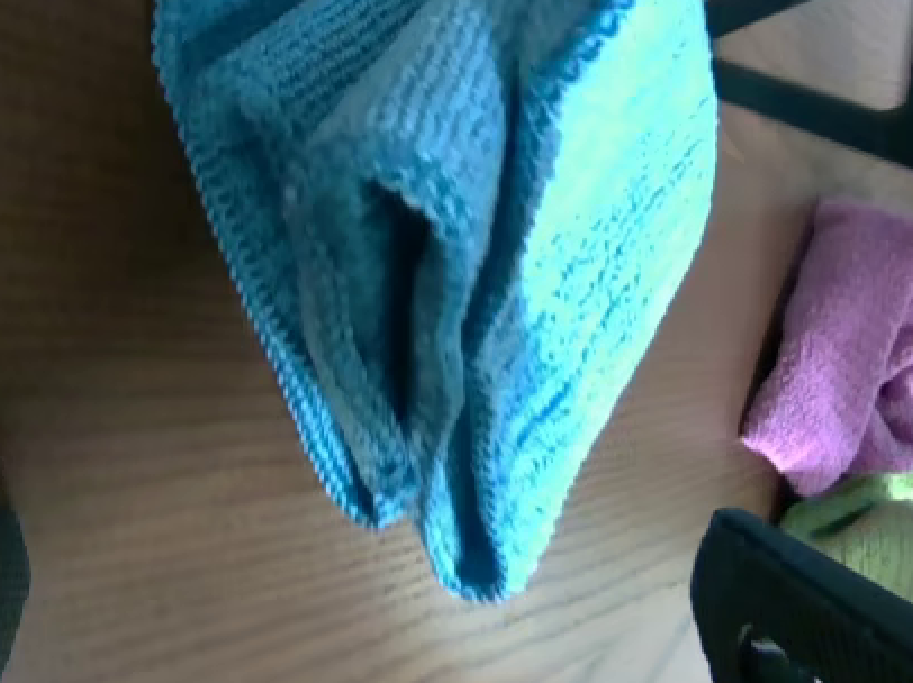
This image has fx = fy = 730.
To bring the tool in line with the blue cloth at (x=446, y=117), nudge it right.
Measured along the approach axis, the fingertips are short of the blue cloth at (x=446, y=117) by 0.010 m.
